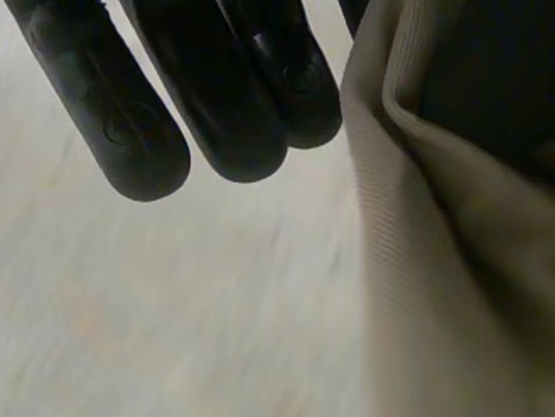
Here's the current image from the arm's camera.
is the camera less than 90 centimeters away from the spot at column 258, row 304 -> Yep
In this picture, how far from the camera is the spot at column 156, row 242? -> 60.2 centimeters
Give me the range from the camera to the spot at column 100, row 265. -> 59.9 centimeters
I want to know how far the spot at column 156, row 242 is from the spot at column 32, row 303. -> 11.9 centimeters
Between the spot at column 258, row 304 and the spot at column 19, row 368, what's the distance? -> 21.4 centimeters
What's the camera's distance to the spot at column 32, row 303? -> 59.9 centimeters
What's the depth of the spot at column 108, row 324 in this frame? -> 59.0 centimeters
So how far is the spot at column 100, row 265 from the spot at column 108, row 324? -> 5.2 centimeters
